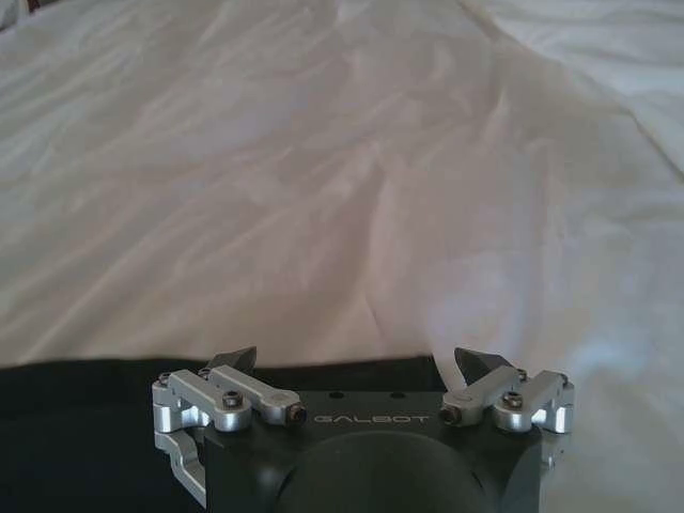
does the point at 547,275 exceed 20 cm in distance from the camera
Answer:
yes
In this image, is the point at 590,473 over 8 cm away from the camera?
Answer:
yes
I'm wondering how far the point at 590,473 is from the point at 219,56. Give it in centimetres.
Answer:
74.9 cm
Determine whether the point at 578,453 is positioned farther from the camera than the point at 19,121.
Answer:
no
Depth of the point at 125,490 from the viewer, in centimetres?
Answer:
20.7 cm
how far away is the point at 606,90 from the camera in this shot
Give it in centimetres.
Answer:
43.5 cm
